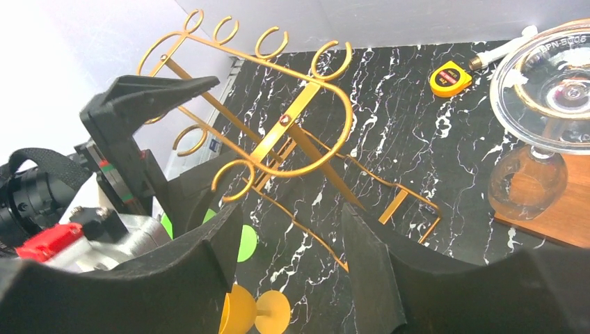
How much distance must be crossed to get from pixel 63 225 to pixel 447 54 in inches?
24.64

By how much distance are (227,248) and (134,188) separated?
0.376ft

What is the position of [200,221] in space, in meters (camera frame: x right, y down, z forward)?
(-0.078, 0.042, 0.248)

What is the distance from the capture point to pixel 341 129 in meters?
0.608

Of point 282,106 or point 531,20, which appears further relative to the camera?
point 282,106

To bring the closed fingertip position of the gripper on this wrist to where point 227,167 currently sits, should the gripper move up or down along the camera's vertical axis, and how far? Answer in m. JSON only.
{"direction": "up", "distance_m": 0.022}

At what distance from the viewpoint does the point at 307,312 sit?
1.615 feet

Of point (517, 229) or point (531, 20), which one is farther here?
point (531, 20)

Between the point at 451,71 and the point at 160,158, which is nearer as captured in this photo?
the point at 451,71

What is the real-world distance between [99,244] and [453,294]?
0.499ft

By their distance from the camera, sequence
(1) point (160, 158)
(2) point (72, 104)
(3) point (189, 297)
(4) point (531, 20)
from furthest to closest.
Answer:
(1) point (160, 158), (2) point (72, 104), (4) point (531, 20), (3) point (189, 297)

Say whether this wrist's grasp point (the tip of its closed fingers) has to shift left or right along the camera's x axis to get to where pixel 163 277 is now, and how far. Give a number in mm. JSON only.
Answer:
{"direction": "left", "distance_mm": 25}

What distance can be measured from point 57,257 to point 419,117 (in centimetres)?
53.6

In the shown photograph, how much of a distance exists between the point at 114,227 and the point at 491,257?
0.447m

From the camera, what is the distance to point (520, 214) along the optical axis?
0.386 meters

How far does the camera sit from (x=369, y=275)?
0.310 feet

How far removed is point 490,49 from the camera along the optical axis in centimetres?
52.7

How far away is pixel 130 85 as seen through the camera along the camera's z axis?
8.96 inches

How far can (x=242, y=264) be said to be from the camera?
1.913 feet

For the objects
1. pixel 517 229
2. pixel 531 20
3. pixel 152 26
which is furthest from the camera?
pixel 152 26

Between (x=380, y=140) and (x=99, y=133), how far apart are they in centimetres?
47.0

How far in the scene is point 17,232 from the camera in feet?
0.642

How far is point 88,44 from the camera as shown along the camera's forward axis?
63.3 centimetres

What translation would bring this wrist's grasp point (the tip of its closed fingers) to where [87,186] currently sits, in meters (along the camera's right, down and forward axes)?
(-0.128, -0.009, 0.037)

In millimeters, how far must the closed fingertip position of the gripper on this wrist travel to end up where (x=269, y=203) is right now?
475

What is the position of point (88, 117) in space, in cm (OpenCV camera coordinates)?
(-11.6, -2.9, 16.8)

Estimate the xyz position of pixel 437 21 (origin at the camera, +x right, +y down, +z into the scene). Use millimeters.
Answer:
(257, -270, 542)
